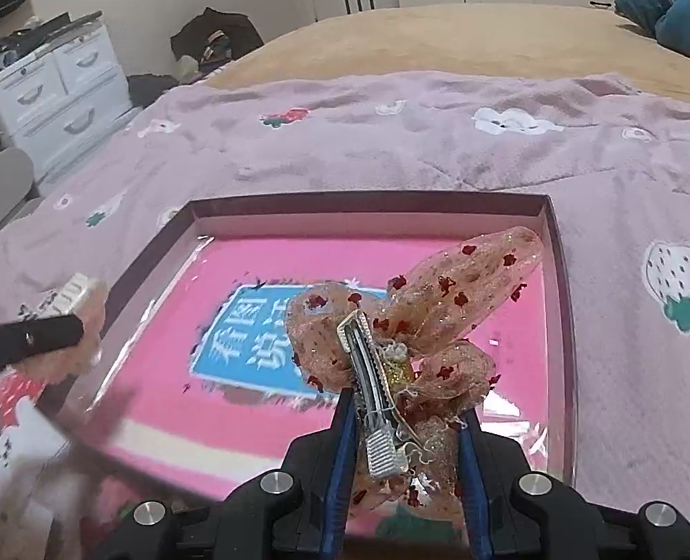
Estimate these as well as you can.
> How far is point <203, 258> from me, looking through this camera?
0.357 m
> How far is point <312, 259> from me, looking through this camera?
0.320 m
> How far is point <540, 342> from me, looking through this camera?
0.219 m
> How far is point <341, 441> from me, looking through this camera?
0.094 m
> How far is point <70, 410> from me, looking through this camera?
0.240 m
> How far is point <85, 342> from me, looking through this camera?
0.215 m
